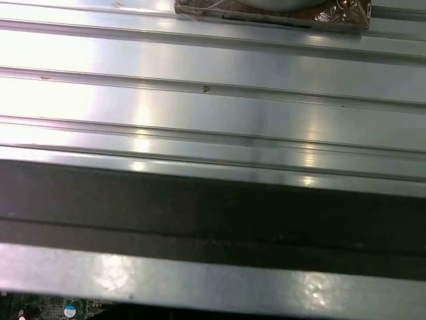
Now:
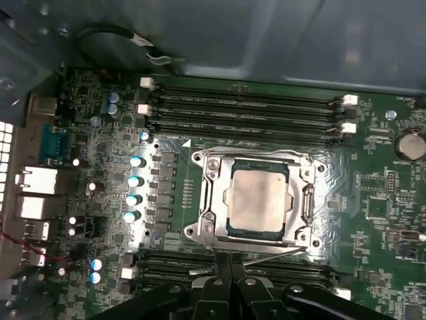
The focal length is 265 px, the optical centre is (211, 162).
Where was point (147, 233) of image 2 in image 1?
out of view
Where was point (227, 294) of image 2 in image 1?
on the gripper
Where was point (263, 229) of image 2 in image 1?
out of view
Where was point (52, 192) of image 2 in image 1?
out of view
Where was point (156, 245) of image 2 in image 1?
out of view
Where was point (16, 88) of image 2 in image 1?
out of view
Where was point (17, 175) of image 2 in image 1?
out of view
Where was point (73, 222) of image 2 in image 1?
out of view
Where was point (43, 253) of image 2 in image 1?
out of view
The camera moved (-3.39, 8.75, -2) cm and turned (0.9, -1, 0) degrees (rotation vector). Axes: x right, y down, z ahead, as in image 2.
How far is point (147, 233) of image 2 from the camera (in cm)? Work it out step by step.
Match in image 1: out of view, so can't triangulate
Estimated depth ≈ 19.7 cm
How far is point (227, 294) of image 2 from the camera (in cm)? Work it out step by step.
Match in image 1: it moves with the camera, so can't triangulate
Estimated depth ≈ 10.0 cm
